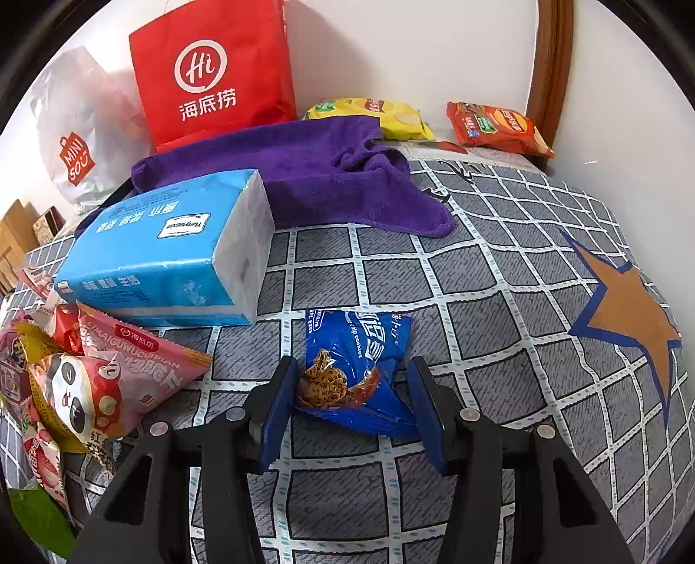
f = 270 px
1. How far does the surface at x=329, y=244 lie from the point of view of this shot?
Approximately 17.9 centimeters.
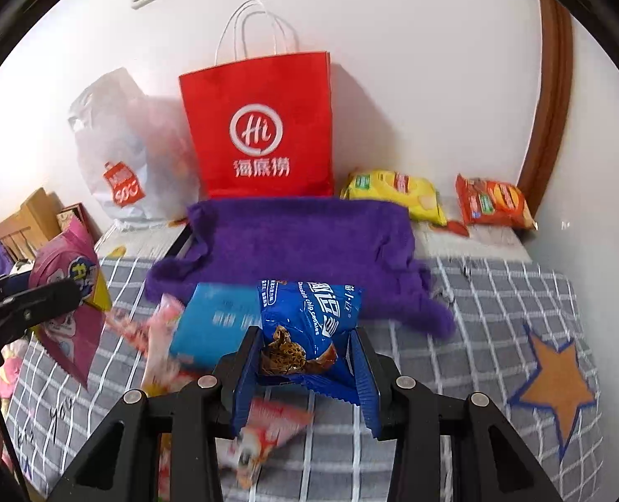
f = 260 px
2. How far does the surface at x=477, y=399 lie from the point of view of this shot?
Approximately 5.9 centimeters.
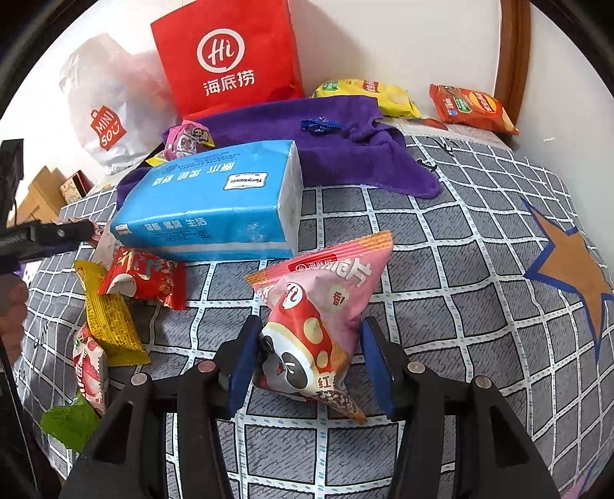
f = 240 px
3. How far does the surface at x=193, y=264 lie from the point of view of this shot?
Approximately 17.9 centimeters.
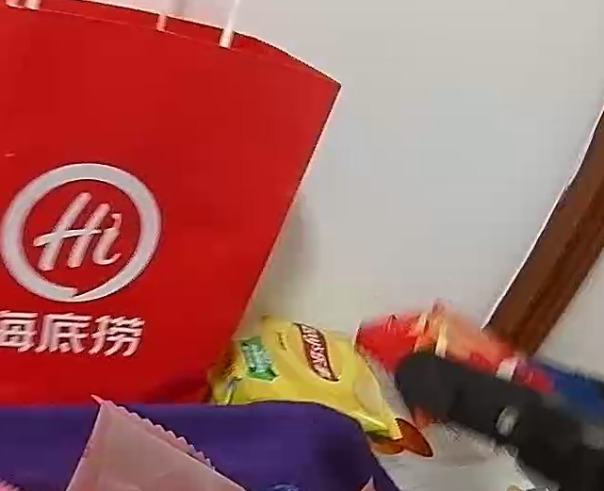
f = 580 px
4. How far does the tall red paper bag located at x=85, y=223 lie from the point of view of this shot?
Approximately 29.1 centimeters.
